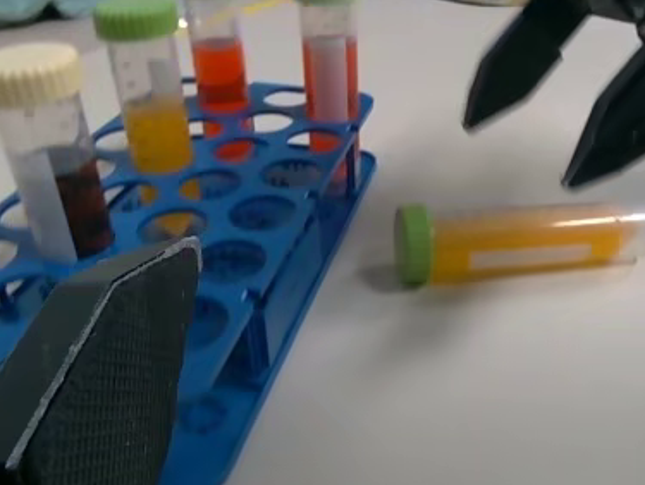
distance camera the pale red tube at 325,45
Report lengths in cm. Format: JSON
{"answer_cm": 32.7}
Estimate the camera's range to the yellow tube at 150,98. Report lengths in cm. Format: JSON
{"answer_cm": 29.3}
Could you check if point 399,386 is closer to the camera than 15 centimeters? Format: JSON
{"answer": false}
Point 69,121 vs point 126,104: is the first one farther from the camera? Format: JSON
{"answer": false}
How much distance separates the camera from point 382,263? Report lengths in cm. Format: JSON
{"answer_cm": 31.9}
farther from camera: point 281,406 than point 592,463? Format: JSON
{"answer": true}
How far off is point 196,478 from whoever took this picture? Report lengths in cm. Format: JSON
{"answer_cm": 22.2}
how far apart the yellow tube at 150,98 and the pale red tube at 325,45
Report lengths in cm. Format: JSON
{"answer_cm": 8.9}
